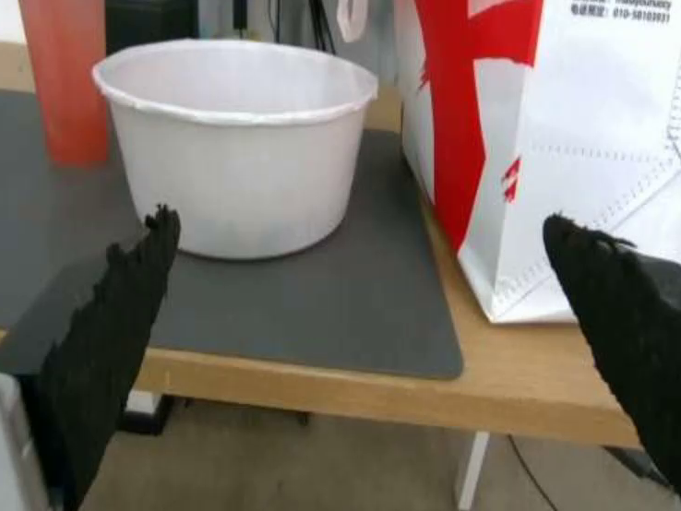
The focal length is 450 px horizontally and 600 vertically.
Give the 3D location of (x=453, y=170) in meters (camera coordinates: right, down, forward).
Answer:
(0.083, -0.048, 0.330)

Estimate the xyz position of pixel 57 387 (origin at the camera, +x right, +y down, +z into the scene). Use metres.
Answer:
(-0.049, 0.017, 0.077)

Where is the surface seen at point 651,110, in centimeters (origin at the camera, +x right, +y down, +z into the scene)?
(17.9, -6.3, 25.6)

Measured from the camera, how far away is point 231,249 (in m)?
0.328

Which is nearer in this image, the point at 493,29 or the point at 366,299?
the point at 493,29

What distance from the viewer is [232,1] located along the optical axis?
55.32 inches

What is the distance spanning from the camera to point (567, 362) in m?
0.301

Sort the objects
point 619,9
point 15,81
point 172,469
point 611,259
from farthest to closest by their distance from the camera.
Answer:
point 172,469 → point 15,81 → point 619,9 → point 611,259

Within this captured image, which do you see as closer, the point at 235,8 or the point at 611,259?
the point at 611,259

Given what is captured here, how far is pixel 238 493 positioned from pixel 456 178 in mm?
1007

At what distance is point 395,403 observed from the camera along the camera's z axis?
0.901 ft

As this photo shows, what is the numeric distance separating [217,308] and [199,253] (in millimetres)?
47

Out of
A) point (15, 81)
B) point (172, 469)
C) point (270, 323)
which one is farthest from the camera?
point (172, 469)

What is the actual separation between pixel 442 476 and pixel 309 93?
3.364ft

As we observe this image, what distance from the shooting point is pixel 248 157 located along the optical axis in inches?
11.56

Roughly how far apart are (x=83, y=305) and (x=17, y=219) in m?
0.384

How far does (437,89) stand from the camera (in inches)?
13.17

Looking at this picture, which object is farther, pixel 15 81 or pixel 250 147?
pixel 15 81

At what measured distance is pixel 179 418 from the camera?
1269mm

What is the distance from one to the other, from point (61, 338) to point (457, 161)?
11.25 inches

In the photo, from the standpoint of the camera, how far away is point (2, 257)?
1.122 ft

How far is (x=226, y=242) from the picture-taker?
0.325 meters

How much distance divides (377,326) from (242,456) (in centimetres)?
101.5
